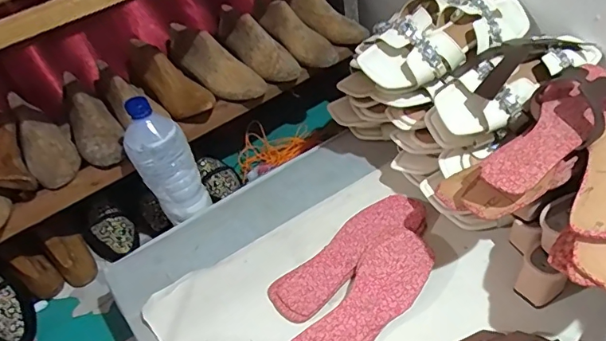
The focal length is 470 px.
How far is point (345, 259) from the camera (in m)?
0.650
